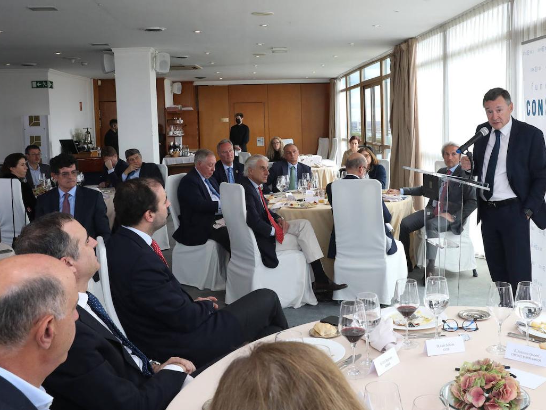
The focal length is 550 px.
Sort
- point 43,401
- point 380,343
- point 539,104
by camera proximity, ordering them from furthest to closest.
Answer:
point 539,104 > point 380,343 > point 43,401

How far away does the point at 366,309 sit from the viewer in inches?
67.2

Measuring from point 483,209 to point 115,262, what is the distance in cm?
270

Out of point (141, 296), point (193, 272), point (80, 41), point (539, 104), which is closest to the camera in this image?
point (141, 296)

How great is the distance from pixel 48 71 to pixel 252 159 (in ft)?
34.0

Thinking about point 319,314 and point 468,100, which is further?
point 468,100

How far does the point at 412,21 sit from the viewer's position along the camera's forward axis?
7.94 metres

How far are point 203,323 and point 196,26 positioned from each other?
20.2 ft

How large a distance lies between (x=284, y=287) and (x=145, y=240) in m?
2.33

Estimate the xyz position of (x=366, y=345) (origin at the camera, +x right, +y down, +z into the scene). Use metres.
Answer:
(0.31, 0.47, 1.86)

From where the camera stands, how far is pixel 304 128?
63.9 ft

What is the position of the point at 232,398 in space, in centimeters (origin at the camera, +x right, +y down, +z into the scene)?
(-6, 29, 82)

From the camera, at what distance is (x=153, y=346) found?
103 inches

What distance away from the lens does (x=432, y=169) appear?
9.16 metres

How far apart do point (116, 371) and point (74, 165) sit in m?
3.29

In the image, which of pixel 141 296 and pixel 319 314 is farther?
pixel 319 314

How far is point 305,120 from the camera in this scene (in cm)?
1946

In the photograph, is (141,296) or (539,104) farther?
(539,104)

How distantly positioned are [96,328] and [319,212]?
370cm

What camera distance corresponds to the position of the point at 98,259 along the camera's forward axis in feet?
8.40

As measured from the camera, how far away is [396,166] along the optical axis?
1042cm

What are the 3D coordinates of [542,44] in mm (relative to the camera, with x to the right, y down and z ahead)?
(2145, -1274, 4437)

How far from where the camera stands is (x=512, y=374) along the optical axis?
1.59 m
